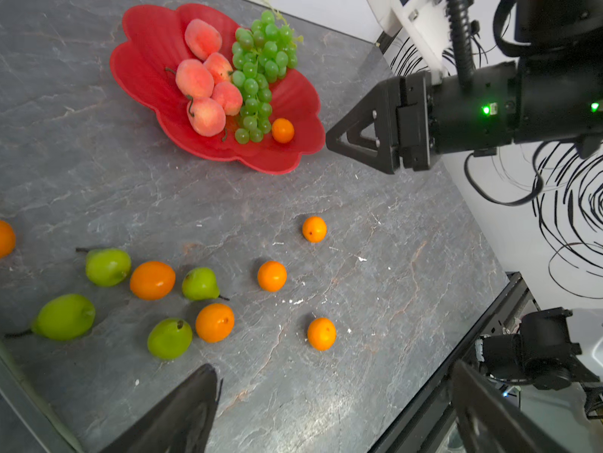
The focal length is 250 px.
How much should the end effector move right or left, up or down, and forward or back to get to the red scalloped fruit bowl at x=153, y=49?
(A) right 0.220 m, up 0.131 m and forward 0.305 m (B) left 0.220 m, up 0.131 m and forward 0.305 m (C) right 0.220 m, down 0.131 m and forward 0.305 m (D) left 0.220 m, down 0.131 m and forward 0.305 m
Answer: (B) left 0.220 m, up 0.131 m and forward 0.305 m
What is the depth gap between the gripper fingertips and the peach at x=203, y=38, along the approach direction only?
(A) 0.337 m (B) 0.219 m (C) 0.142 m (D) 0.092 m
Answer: (A) 0.337 m
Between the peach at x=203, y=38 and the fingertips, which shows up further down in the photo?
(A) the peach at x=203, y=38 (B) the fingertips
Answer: (B) the fingertips
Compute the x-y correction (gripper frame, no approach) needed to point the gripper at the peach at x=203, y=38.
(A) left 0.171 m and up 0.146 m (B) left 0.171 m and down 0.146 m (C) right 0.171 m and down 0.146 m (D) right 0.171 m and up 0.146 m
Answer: (A) left 0.171 m and up 0.146 m
